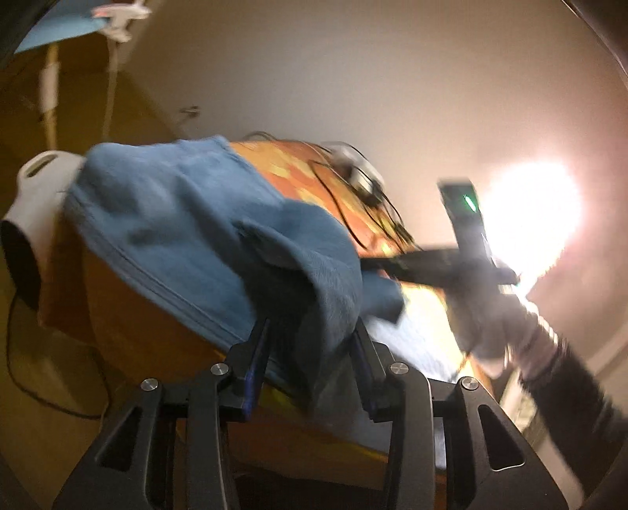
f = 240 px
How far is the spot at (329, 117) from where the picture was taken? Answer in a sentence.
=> Looking through the camera, the spot at (329, 117) is about 59.6cm away.
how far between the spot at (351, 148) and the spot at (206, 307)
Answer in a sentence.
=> A straight line from the spot at (351, 148) to the spot at (206, 307) would be 62.6cm long.
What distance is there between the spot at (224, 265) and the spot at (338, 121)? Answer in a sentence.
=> Between the spot at (224, 265) and the spot at (338, 121), the distance is 61.7cm.
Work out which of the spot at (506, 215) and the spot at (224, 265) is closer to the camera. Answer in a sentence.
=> Comparing the spot at (506, 215) with the spot at (224, 265), the nearer to the camera is the spot at (224, 265).
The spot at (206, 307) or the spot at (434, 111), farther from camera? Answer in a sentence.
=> Between the spot at (206, 307) and the spot at (434, 111), the one lying at greater depth is the spot at (434, 111).
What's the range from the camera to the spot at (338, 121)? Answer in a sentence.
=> The depth of the spot at (338, 121) is 59.3cm.
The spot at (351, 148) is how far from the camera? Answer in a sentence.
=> The spot at (351, 148) appears at a camera distance of 61.5cm.
